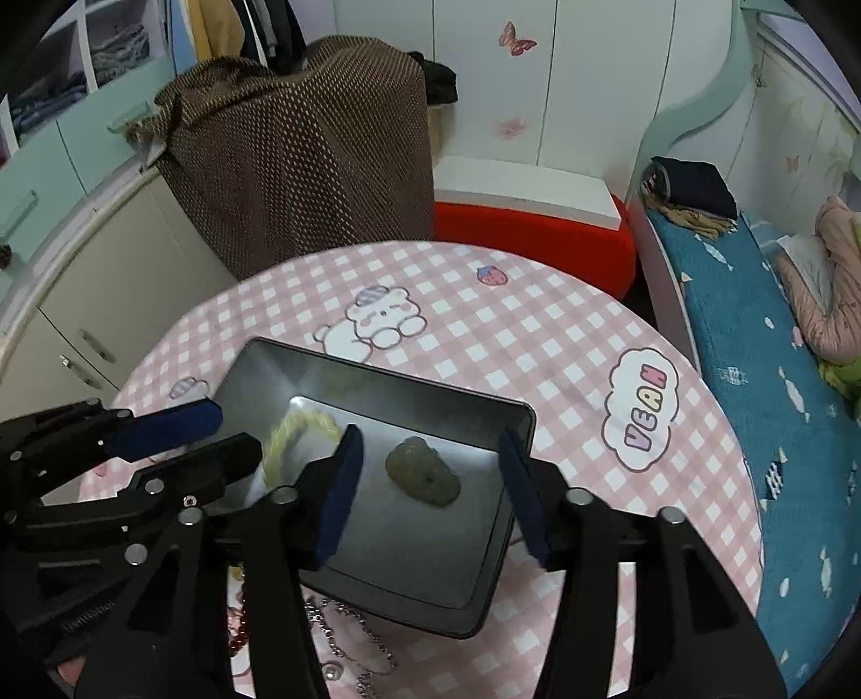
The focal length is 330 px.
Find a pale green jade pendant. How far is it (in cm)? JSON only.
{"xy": [425, 479], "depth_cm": 16.9}
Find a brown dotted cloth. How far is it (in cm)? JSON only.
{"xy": [302, 151], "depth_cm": 45.1}
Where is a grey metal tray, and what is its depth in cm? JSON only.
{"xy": [399, 581], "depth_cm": 14.0}
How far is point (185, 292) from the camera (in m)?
0.694
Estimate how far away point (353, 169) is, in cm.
53.6
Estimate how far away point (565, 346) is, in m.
0.221
